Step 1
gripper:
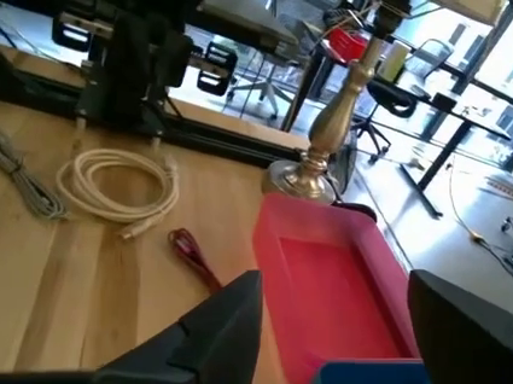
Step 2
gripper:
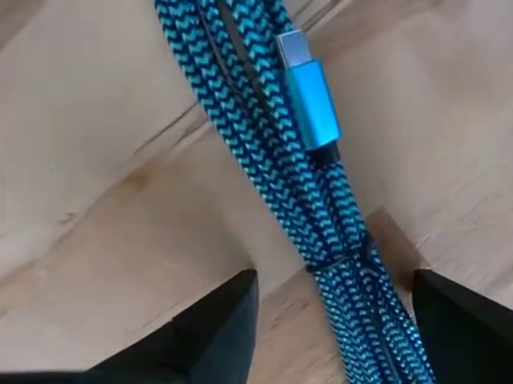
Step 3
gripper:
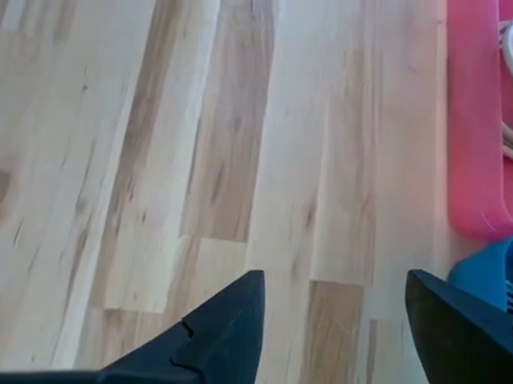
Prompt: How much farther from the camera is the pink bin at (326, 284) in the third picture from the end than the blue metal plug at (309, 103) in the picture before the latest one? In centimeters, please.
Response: 46.1 cm

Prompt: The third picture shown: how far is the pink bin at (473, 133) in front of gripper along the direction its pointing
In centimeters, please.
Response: 18.0 cm

